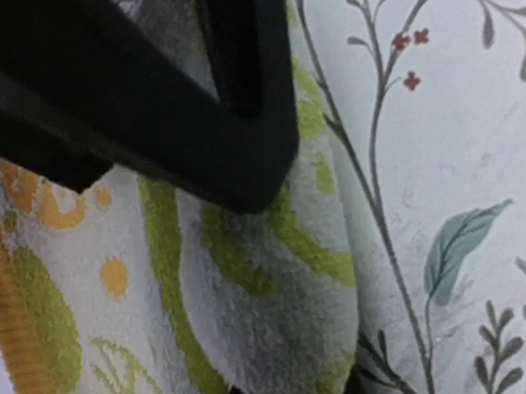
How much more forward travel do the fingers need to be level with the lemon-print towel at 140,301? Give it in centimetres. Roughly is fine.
Roughly 2 centimetres
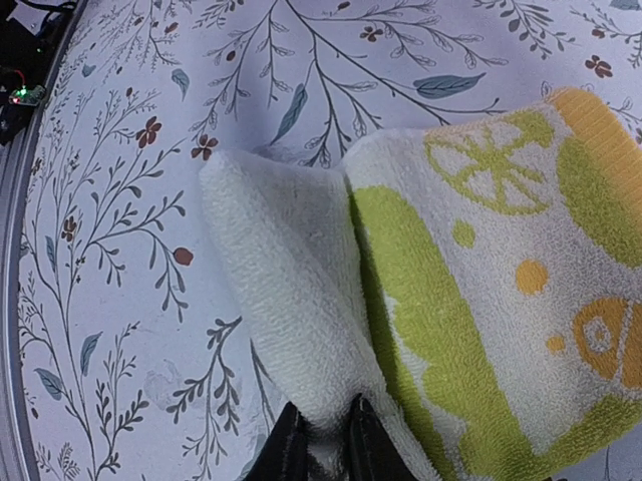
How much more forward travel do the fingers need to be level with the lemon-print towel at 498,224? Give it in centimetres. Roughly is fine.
Roughly 4 centimetres
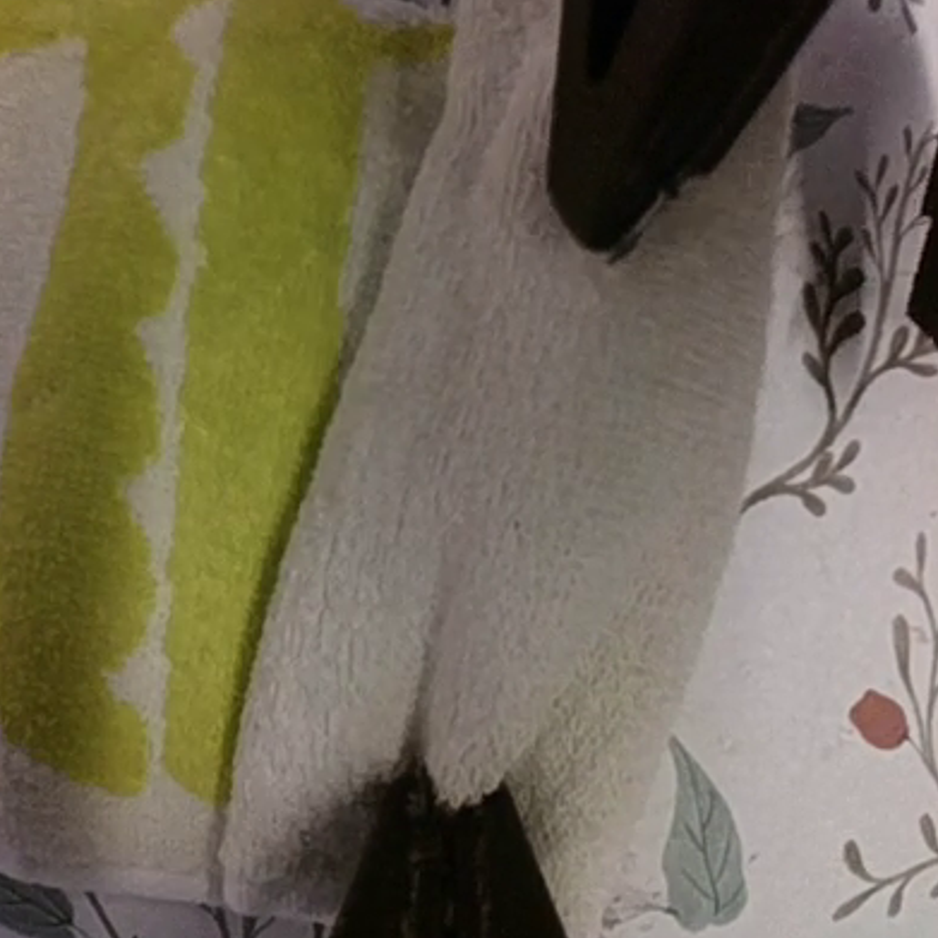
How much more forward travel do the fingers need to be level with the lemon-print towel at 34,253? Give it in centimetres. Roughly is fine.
Roughly 4 centimetres
